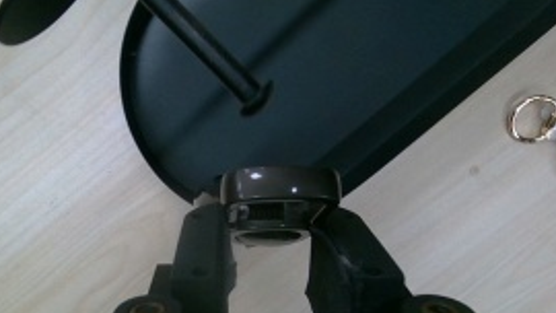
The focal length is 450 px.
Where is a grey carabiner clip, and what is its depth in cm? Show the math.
Position in the image: (554, 130)
Edges: (545, 142), (547, 98)
Span in the image = sqrt((547 - 545)^2 + (142 - 98)^2) = 44 px
Physical span ≈ 2.6 cm
Distance = focal length * physical span / span in the image = 450 * 2.6 / 44 = 26.6 cm
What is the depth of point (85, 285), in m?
0.282
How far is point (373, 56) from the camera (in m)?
0.257
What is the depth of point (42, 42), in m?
0.247
